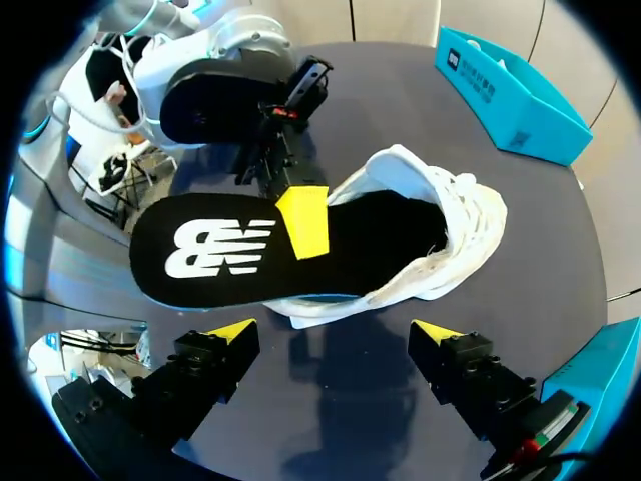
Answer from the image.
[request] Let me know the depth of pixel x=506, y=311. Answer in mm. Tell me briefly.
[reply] Seen from the camera, pixel x=506, y=311 lies at a depth of 196 mm.
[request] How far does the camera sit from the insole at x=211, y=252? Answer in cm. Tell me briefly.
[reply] The range from the camera to the insole at x=211, y=252 is 8.5 cm.
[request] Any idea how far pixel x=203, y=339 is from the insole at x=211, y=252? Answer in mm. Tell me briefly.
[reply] The distance from pixel x=203, y=339 to the insole at x=211, y=252 is 39 mm.
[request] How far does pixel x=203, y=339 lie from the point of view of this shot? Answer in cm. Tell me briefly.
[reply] The camera sees pixel x=203, y=339 at a depth of 7.0 cm.
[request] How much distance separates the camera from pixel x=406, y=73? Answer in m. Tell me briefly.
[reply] Looking through the camera, pixel x=406, y=73 is about 0.366 m away.
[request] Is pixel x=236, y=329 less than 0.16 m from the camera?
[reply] Yes.
